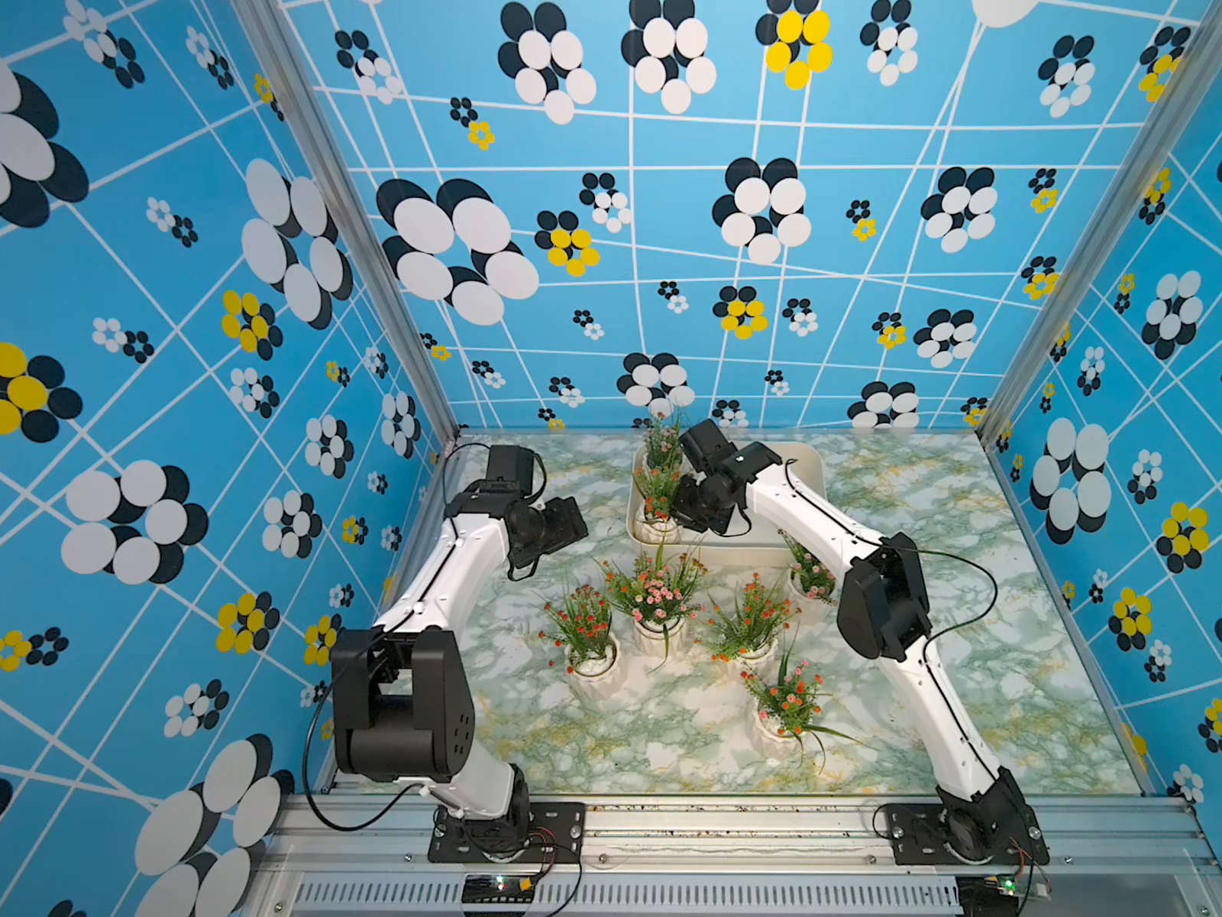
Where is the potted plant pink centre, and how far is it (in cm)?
(656, 594), 80.8 cm
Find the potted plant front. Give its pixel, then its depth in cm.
(787, 707), 70.7 cm
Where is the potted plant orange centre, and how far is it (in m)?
(748, 633), 0.820 m
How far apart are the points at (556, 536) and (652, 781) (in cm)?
37.4
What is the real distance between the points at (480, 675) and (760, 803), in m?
0.466
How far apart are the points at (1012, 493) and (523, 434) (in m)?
1.053
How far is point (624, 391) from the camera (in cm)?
119.4
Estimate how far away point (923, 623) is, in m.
0.647
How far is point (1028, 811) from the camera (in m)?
0.765
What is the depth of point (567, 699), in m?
0.872
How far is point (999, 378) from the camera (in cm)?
115.5
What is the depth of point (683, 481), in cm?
90.6
